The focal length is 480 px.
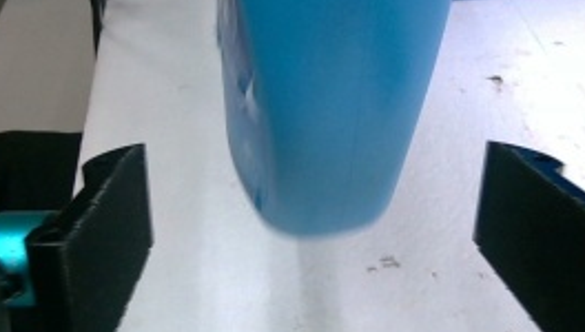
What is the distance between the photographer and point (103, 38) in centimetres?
33.0

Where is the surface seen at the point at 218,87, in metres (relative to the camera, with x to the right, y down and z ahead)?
(-0.047, -0.050, 0.301)

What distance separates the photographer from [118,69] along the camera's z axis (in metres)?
0.311

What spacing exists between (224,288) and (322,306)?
0.046 meters

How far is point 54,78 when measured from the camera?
1.227 metres

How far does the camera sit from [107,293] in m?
0.078

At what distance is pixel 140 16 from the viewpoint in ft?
1.121

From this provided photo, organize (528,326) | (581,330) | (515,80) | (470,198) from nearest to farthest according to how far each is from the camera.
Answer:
(581,330), (528,326), (470,198), (515,80)

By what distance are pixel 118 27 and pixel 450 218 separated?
25.5 centimetres

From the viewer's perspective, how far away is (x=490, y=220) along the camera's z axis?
106 millimetres

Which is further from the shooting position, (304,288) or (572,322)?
(304,288)

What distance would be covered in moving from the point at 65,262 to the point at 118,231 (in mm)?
19

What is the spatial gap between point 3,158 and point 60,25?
3.759 feet

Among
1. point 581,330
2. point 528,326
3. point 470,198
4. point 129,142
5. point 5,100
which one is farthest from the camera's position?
point 5,100

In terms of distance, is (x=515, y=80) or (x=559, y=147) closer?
(x=559, y=147)

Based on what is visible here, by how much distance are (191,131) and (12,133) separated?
22.1cm

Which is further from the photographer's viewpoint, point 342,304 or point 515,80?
point 515,80

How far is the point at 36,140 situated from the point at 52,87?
932 millimetres

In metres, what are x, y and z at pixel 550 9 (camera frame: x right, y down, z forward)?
(0.179, -0.109, 0.339)

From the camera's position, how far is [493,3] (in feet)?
1.127

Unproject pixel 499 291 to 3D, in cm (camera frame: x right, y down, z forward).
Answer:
(9.5, 5.7, 23.0)

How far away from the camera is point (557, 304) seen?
0.083m

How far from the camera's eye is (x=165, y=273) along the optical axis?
0.234 m
